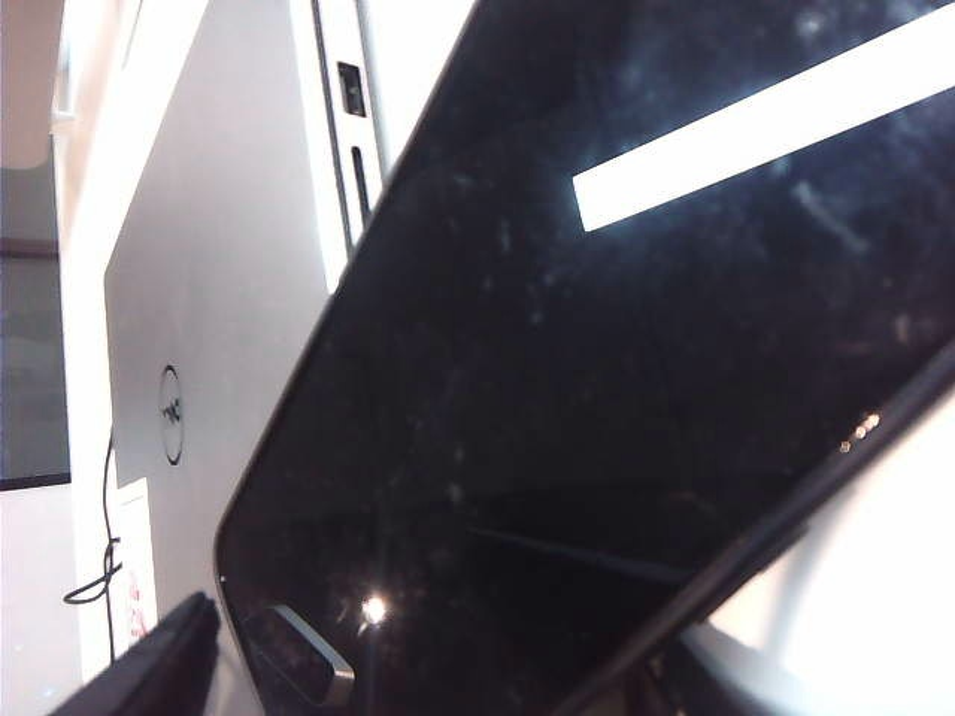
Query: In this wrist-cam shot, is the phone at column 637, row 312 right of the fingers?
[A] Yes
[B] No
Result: [A] Yes
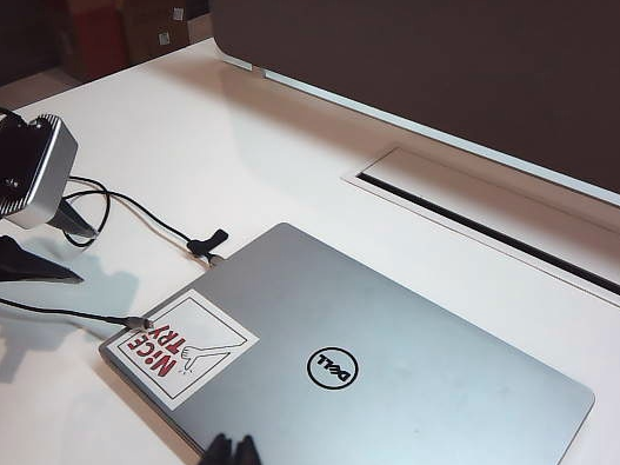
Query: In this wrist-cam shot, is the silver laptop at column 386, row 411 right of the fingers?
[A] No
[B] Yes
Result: [B] Yes
